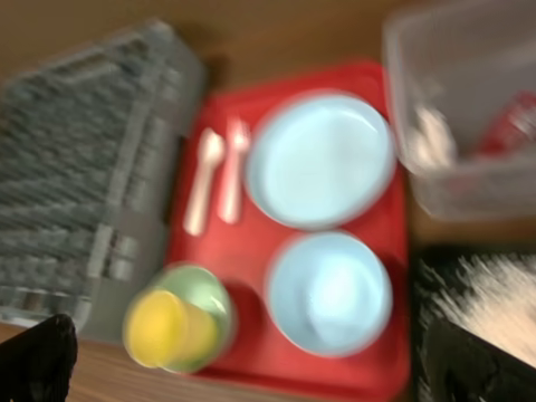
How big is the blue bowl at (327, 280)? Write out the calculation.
True size ≈ 12.1 cm
Opposite edges: (285, 250), (374, 339)
Apparent size = sqrt((374 - 285)^2 + (339 - 250)^2) = 126 px
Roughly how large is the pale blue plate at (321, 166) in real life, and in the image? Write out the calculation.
True size ≈ 18.4 cm
Opposite edges: (257, 204), (384, 120)
Apparent size = sqrt((384 - 257)^2 + (204 - 120)^2) = 152 px
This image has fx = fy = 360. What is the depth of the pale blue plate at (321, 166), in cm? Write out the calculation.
Distance from the camera = focal length * true size / apparent size = 360 * 18.4 / 152 = 43.6 cm
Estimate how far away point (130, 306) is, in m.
0.47
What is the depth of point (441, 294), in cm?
34.4
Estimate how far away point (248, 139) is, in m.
0.53
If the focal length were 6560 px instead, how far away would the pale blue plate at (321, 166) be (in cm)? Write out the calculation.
Distance from the camera = focal length * true size / apparent size = 6560 * 18.4 / 152 = 794.1 cm
